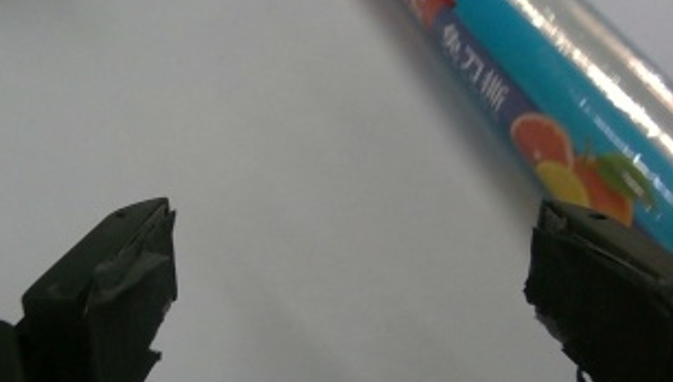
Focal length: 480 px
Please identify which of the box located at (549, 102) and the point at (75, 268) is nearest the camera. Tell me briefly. The point at (75, 268), I think.
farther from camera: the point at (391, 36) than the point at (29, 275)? yes
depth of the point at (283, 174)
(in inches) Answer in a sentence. It's 8.6 inches away.
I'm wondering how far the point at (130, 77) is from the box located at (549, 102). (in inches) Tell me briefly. Around 7.7 inches, point to point.
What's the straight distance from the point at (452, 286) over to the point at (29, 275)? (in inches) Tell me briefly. About 6.8 inches, straight-line.
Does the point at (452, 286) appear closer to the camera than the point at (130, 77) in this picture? yes
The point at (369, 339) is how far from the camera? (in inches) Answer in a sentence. The depth is 7.2 inches.
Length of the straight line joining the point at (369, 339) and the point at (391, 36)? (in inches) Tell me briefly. Around 6.7 inches, point to point.
